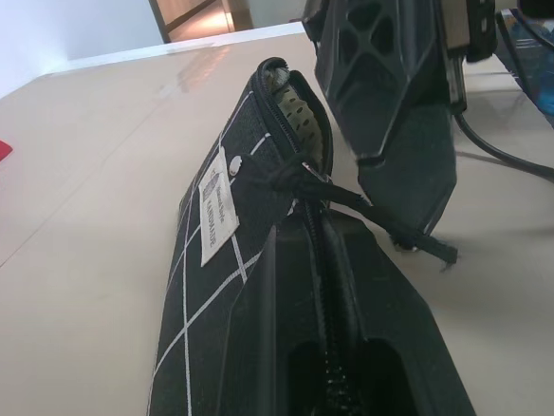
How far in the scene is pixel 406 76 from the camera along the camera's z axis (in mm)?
92

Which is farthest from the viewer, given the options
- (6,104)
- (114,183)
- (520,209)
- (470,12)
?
(6,104)

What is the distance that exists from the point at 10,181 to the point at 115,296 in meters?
0.254

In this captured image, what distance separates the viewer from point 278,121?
0.135 metres

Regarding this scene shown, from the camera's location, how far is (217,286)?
0.134 metres

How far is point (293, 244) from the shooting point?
0.075 m

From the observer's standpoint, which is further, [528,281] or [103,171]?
[103,171]

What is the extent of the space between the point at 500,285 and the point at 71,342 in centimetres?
21.3

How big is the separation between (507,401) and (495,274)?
6.0 cm

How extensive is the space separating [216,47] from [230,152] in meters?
0.521

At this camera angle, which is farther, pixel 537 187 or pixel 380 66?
pixel 537 187

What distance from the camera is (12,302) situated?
234mm

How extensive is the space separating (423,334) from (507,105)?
29.0 centimetres

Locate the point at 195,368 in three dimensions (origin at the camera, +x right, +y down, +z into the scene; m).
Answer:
(-0.027, 0.054, 0.125)

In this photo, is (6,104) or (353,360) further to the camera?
(6,104)

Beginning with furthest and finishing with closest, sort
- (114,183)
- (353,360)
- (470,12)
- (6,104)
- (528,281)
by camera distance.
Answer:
(6,104) > (114,183) > (528,281) > (470,12) > (353,360)

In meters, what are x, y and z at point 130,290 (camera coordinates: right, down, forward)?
(-0.084, 0.047, 0.216)

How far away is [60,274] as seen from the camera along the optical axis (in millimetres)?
244

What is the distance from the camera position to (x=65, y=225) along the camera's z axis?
0.289 meters

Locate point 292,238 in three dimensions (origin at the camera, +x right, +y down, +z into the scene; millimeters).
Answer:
(3, 6, 77)

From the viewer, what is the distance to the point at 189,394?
4.82 inches

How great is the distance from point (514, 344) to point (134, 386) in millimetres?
161

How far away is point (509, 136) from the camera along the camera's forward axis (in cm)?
25.4
